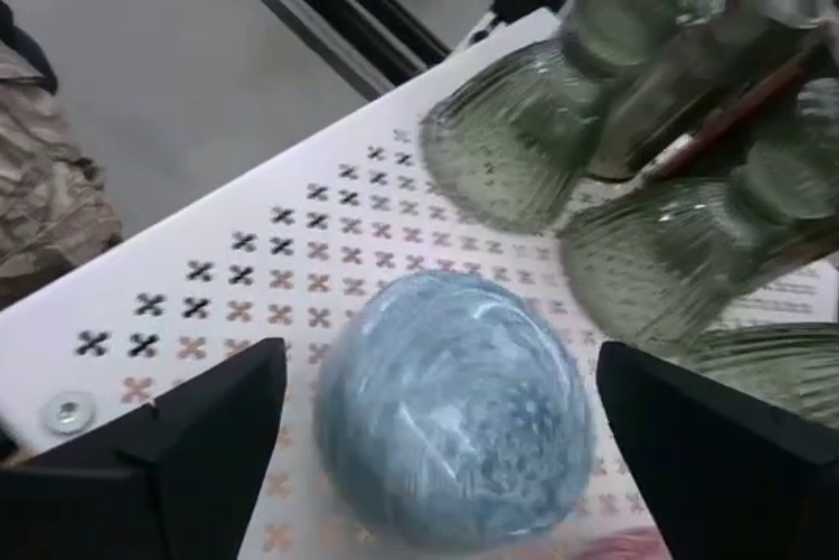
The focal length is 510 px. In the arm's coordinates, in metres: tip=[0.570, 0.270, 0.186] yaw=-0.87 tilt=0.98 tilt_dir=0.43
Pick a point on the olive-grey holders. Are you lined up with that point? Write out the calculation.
Olive-grey holders: at (636, 204)
Where the gripper would land if lowered straight down: (449, 364)
Offset right in the image ≈ 0.084 m
Offset up in the image ≈ 0.080 m
Image right, in the arm's axes = (cos(yaw), sin(yaw)) = (cos(-0.87), sin(-0.87)) = (0.645, -0.764)
Image up, in the arm's axes = (-sin(yaw), cos(yaw)) = (0.764, 0.645)
Move = offset right · image right + offset up · image up = 0.084 · (0.645, -0.764) + 0.080 · (0.764, 0.645) = (0.115, -0.013) m
Goal = tip + move = (0.570, 0.270) + (0.115, -0.013) = (0.685, 0.257) m
Distance to move = √(0.115² + (-0.013)²) = 0.116 m
Lined up (within 0.02 m)? 0.116 ≥ 0.02, so no
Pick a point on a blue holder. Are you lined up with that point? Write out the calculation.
Blue holder: at (449, 411)
Where the gripper would land if lowered straight down: (449, 364)
Offset right in the image ≈ -0.007 m
Offset up in the image ≈ -0.014 m
Image right, in the arm's axes = (cos(yaw), sin(yaw)) = (cos(-0.87), sin(-0.87)) = (0.645, -0.764)
Image up, in the arm's axes = (-sin(yaw), cos(yaw)) = (0.764, 0.645)
Move = offset right · image right + offset up · image up = -0.007 · (0.645, -0.764) + (-0.014) · (0.764, 0.645) = (-0.015, -0.004) m
Goal = tip + move = (0.570, 0.270) + (-0.015, -0.004) = (0.555, 0.266) m
Distance to move = √((-0.015)² + (-0.004)²) = 0.016 m
Lined up (within 0.02 m)? 0.016 < 0.02, so yes
